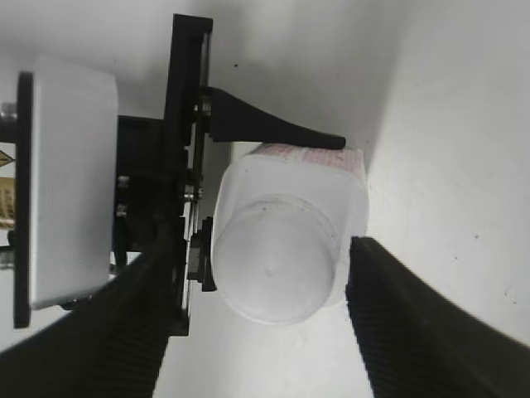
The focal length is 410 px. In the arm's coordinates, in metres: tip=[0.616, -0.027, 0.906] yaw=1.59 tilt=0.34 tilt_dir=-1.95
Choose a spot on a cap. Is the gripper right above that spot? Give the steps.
Cap: pixel (277, 258)
Spot straight below the gripper: (263, 268)
Offset right in the image ≈ 0.005 m
Offset up in the image ≈ 0.005 m
Image right, in the arm's axes = (cos(yaw), sin(yaw)) = (cos(1.59), sin(1.59)) = (-0.019, 1.000)
Image up, in the arm's axes = (-sin(yaw), cos(yaw)) = (-1.000, -0.019)
Move = offset right × image right + offset up × image up = 0.005 × (-0.019, 1.000) + 0.005 × (-1.000, -0.019) = (-0.005, 0.005) m
New position = tip + move = (0.616, -0.027) + (-0.005, 0.005) = (0.611, -0.022) m
Distance to move = √((-0.005)² + 0.005²) = 0.007 m
Lined up (within 0.02 m)? 0.007 < 0.02, so yes
